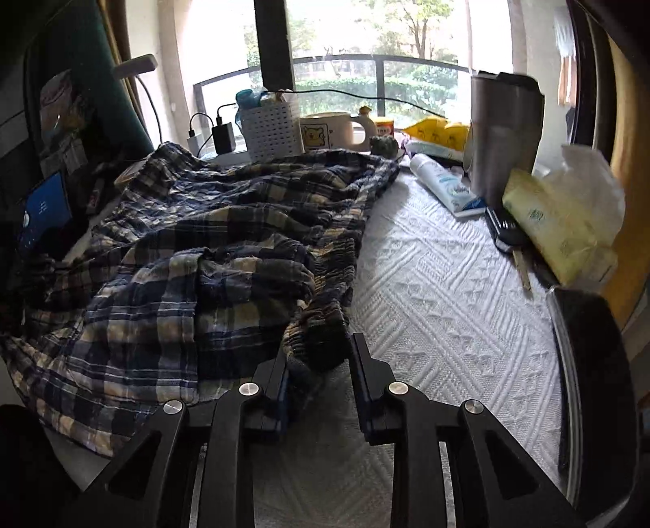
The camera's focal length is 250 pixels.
Question: Find the white quilted table cover. Give the pixel, then the depth in centimetres.
Answer: column 446, row 292, 16 centimetres

Question: Tell me the distance from the viewpoint to point column 232, row 239. Use centimetres. Roughly is fine.
Answer: roughly 19 centimetres

Question: How far away does point column 418, row 201 sit from the point where this was shot? Use centimetres. Roughly is fine.
Answer: roughly 26 centimetres

